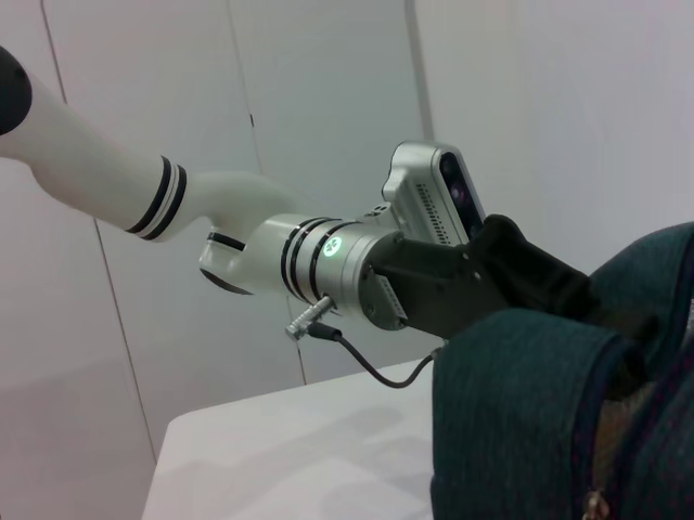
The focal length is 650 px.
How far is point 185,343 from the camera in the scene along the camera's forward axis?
5.085 feet

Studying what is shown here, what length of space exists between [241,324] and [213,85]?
21.59 inches

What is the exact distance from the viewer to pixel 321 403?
2.303ft

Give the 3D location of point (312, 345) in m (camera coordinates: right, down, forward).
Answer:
(-0.099, 0.197, 1.559)

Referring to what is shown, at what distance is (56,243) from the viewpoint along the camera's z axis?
1.505 m

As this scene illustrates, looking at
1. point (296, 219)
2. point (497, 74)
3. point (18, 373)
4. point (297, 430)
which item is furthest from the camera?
point (18, 373)

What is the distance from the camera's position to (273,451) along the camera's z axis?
0.603 m

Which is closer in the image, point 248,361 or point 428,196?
point 428,196

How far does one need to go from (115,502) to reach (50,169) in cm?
138.4

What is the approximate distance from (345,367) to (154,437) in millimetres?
483

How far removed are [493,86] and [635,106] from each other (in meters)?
0.376

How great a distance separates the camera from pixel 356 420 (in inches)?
25.37

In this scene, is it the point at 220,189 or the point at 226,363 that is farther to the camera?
the point at 226,363

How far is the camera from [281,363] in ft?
5.137

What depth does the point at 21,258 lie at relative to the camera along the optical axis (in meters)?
1.503

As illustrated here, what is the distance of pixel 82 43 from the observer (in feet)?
4.746

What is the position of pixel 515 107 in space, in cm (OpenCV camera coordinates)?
(25.2, -24.2, 103.0)

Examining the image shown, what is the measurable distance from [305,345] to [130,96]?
68.5 centimetres

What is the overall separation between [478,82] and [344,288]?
33.47 inches

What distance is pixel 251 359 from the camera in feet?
5.125

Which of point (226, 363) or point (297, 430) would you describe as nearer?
point (297, 430)

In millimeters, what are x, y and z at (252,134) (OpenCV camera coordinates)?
(-229, -286, 1474)

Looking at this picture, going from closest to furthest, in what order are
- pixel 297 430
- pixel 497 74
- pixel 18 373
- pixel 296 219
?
pixel 296 219, pixel 297 430, pixel 497 74, pixel 18 373
